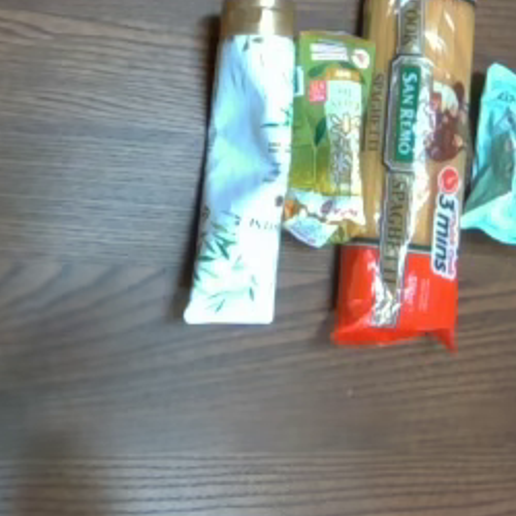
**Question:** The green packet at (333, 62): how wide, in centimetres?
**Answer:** I'd say 4.3cm.

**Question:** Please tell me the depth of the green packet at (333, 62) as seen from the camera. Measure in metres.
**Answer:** That's 0.434m.

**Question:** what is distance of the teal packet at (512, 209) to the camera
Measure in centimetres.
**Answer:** Roughly 46.8cm from the viewpoint.

